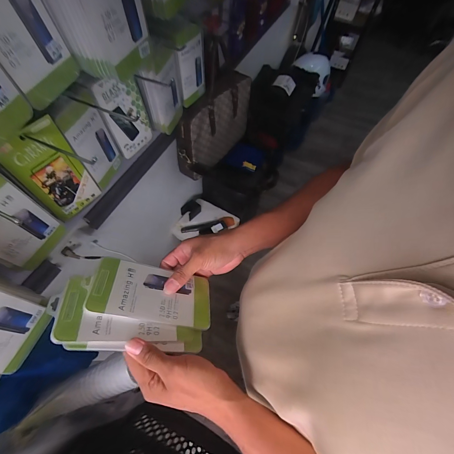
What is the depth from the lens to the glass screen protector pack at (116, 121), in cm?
48.4
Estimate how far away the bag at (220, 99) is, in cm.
83.0
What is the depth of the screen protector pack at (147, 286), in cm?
35.9
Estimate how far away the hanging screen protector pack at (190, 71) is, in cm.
57.4
